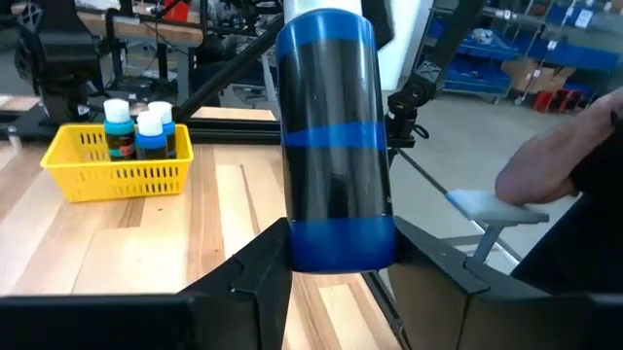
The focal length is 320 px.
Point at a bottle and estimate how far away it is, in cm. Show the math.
Position in the image: (152, 150)
Edges: (152, 112), (152, 158)
Apparent size = 158 − 112 = 46 px
Physical size ≈ 5.6 cm
Depth = focal length × physical size ÷ apparent size = 320 × 5.6 ÷ 46 = 39.0 cm
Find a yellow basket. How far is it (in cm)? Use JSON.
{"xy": [91, 178], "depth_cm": 35.6}
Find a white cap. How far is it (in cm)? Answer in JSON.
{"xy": [115, 106], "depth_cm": 38.2}
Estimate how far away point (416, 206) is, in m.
2.16
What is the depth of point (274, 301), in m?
0.07
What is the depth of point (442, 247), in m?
0.08
